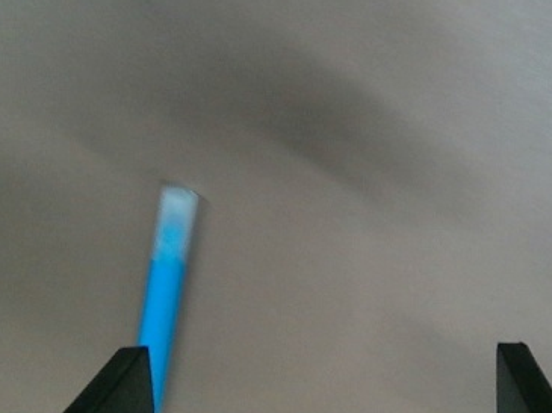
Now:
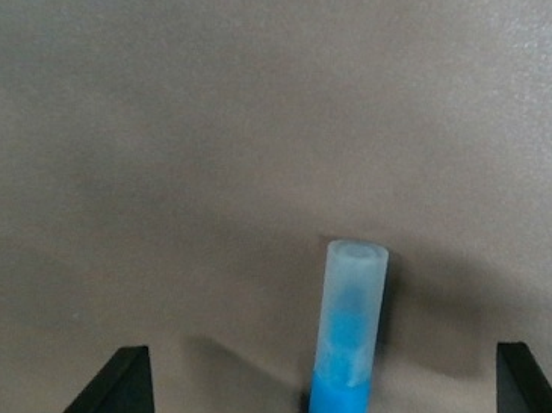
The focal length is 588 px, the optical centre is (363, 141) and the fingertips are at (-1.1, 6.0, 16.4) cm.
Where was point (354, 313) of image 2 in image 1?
[171, 224]
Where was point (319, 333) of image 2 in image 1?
[156, 234]
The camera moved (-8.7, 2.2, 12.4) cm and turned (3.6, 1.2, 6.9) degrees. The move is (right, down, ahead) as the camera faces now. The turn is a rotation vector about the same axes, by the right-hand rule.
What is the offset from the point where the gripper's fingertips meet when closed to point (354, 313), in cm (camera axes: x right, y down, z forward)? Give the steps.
Match in image 1: (171, 224)
Lens distortion: small
Corrected for the turn = (171, 224) rotated by (-3.6, -1.2, -6.9) degrees = (169, 286)
Parallax in x = 169 − 354 = -185 px
Pixels from centre = 169 − 363 = -194 px
Depth = (focal length × move right − pixels from centre × move ahead) ÷ parallax = (588 × (-8.7) − (-194) × 12.4) ÷ (-185) = (-5115.6 − (-2405.6)) ÷ (-185) = -2710 ÷ (-185) = 14.6 cm
Right of the camera = (x − centre x) × depth ÷ focal length = (354 − 363) × 14.6 ÷ 588 = -0.2 cm
Down from the camera = (y − centre y) × depth ÷ focal length = (313 − 141) × 14.6 ÷ 588 = 4.3 cm
Offset = (right, down, depth) − fingertips = (-0.2, 4.3, 14.6) − (-1.1, 6.0, 16.4) = (0.9, -1.7, -1.8) cm
Between the fingers? no
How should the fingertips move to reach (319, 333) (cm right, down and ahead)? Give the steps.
Match in image 1: (156, 234)
Lens distortion: small
Corrected for the turn = (156, 234) rotated by (-3.6, -1.2, -6.9) degrees = (154, 299)
Parallax in x = 154 − 319 = -165 px
Pixels from centre = 154 − 363 = -209 px
Depth = (focal length × move right − pixels from centre × move ahead) ÷ parallax = (588 × (-8.7) − (-209) × 12.4) ÷ (-165) = (-5115.6 − (-2591.6)) ÷ (-165) = -2524 ÷ (-165) = 15.3 cm
Right of the camera = (x − centre x) × depth ÷ focal length = (319 − 363) × 15.3 ÷ 588 = -1.1 cm
Down from the camera = (y − centre y) × depth ÷ focal length = (333 − 141) × 15.3 ÷ 588 = 5.0 cm
Offset = (right, down, depth) − fingertips = (-1.1, 5.0, 15.3) − (-1.1, 6.0, 16.4) = (0.0, -1.0, -1.1) cm
Between the fingers? maybe
